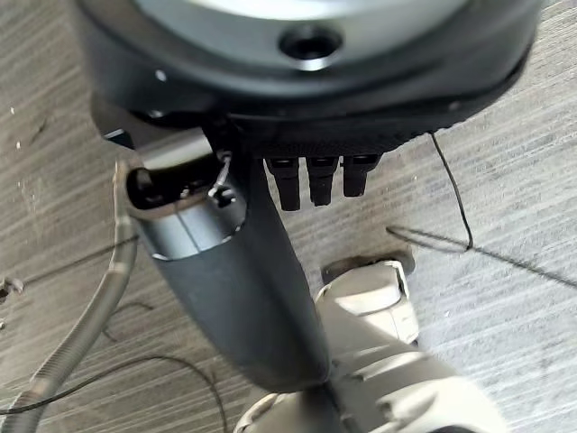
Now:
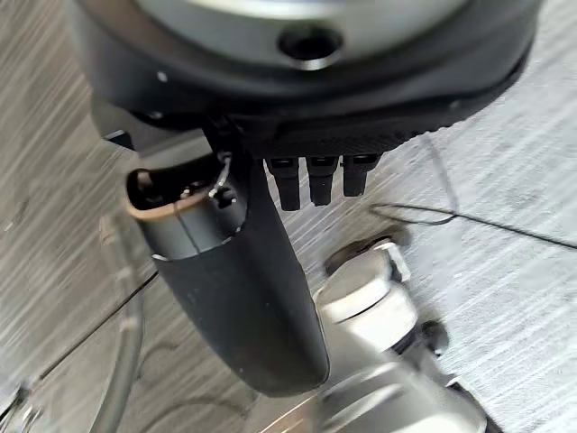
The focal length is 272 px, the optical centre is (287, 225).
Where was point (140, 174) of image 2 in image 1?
on the gripper
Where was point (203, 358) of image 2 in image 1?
[176, 327]
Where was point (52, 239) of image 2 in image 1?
[60, 168]
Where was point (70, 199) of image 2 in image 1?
[91, 135]
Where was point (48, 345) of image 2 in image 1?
[21, 271]
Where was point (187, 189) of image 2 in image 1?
on the gripper
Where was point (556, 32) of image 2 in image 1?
out of view
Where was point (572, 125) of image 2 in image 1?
out of view
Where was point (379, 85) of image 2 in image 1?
on the gripper
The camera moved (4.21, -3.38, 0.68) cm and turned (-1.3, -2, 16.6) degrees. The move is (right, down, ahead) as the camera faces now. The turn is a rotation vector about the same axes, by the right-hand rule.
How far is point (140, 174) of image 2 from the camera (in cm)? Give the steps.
Match in image 1: it moves with the camera, so can't triangulate
Depth ≈ 6.4 cm
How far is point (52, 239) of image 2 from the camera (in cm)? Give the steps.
Match in image 1: (60, 168)
Lens distortion: small
With the camera's turn undone = (60, 168) rotated by (1.3, 2, -16.6) degrees = (68, 228)
Shift in x = 68 - 52 = 16 px
Pixels from centre = 68 - 287 = -219 px
Depth = (focal length * move right - pixels from centre * move ahead) / shift = (272 * 4.21 - (-219) * 0.68) / 16 = (1145.12 - (-148.92)) / 16 = 1294.04 / 16 = 80.9 cm
